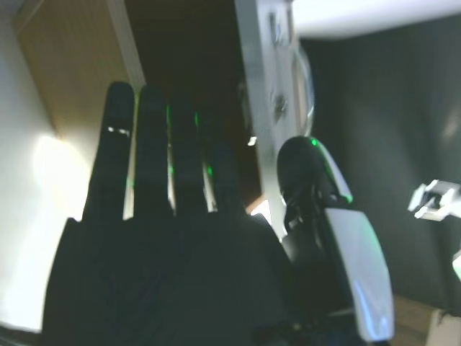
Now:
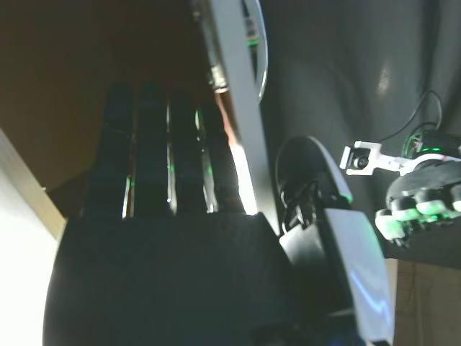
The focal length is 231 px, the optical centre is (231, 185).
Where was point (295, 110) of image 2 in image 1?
[355, 148]
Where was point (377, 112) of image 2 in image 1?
[445, 158]
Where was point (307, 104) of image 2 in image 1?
[369, 143]
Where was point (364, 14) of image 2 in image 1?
[437, 62]
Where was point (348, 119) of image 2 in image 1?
[412, 162]
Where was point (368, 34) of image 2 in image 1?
[440, 80]
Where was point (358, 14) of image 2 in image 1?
[431, 61]
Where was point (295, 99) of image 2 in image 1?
[357, 138]
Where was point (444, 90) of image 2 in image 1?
out of view
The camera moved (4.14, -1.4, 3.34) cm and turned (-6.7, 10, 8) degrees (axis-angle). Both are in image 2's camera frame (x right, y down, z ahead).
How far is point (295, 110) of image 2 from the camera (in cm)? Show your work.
In image 1: (355, 148)
Lens distortion: small
Without the rotation = (355, 148) rotated by (6.7, -10, -8) degrees = (302, 110)
Parallax in x = 302 - 295 = 7 px, too small to triangulate
Estimated depth ≈ 81.3 cm
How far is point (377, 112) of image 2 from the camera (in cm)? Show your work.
In image 1: (445, 158)
Lens distortion: too large to triangulate
Estimated depth ≈ 70.0 cm
